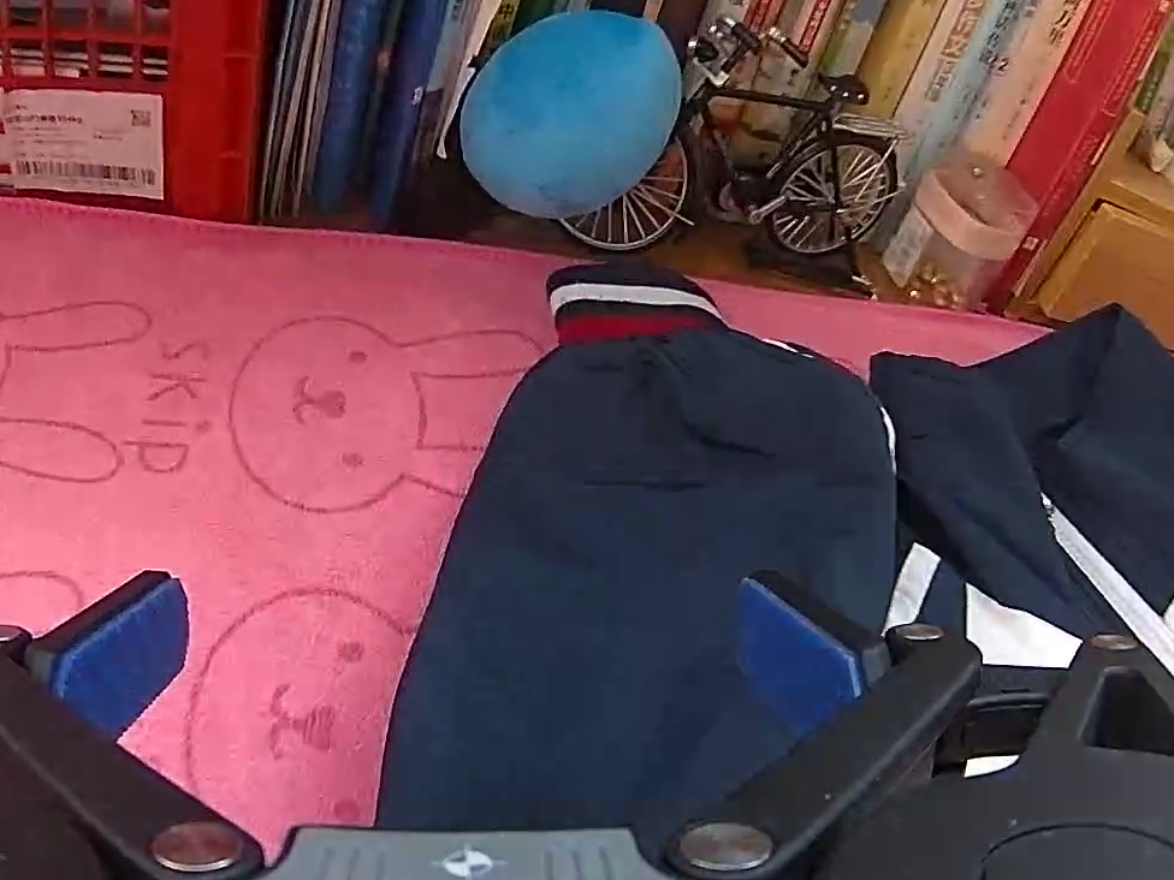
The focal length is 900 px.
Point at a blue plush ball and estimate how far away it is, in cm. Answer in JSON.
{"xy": [573, 111], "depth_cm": 27.2}
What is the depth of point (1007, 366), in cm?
32.8
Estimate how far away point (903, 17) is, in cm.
33.6
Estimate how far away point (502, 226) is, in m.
0.339
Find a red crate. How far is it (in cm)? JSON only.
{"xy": [64, 7], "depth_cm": 24.6}
